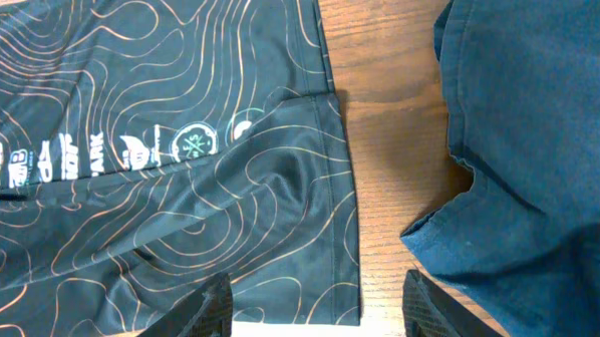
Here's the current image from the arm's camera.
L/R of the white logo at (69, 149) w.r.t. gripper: left
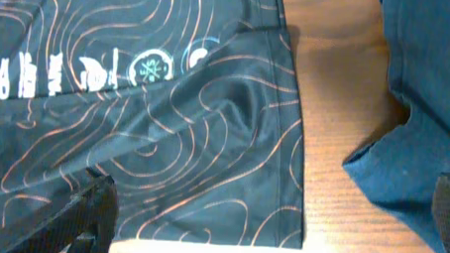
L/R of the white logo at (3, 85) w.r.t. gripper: left
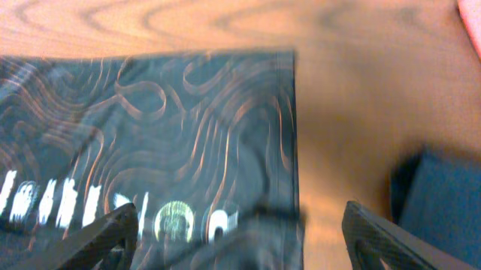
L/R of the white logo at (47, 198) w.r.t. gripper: left
